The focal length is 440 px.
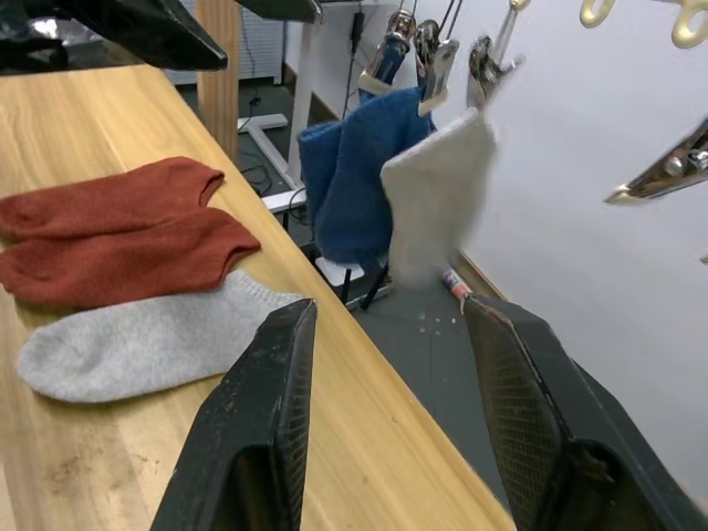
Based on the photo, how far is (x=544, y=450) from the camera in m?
0.063

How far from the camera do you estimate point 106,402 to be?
29.9cm

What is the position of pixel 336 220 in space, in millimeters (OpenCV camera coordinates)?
(-16, -35, 387)

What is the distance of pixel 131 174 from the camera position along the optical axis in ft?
1.475

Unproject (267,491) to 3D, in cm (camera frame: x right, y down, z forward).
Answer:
(-1.3, 3.3, 6.1)

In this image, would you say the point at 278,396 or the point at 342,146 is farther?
the point at 342,146

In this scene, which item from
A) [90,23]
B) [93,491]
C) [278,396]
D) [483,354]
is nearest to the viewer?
[278,396]

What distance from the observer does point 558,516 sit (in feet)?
0.211

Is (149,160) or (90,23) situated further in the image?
(149,160)

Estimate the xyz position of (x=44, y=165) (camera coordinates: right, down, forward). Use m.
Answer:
(-0.327, -0.100, 0.450)

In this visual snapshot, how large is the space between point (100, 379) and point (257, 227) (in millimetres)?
201

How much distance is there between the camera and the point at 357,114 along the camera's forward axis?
1.038 ft

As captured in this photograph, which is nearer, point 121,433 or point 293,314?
point 293,314

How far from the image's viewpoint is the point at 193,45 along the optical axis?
0.606 ft

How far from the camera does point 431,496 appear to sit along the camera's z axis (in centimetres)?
29.9

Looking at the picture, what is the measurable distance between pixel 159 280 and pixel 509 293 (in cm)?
103.6

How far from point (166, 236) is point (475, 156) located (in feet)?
0.910

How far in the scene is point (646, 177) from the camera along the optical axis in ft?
0.666

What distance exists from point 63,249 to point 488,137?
354 millimetres

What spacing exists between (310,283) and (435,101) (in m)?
0.194

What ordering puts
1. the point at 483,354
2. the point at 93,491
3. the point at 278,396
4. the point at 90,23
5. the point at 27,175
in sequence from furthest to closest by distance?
the point at 27,175 > the point at 93,491 > the point at 90,23 > the point at 483,354 > the point at 278,396

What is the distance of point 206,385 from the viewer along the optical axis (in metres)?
0.322
